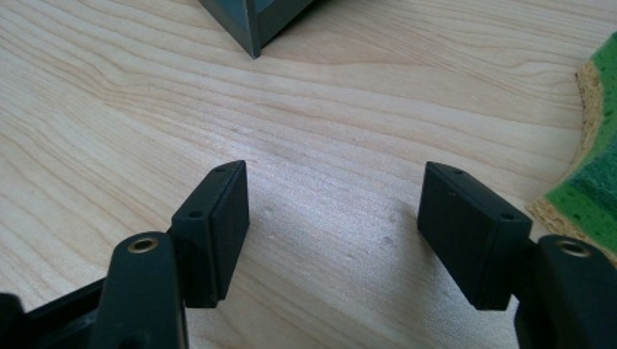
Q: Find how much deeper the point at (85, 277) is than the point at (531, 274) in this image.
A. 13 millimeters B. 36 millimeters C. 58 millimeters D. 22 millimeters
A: B. 36 millimeters
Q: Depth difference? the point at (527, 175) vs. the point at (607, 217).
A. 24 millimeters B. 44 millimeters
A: A. 24 millimeters
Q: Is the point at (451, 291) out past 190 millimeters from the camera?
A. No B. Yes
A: A. No
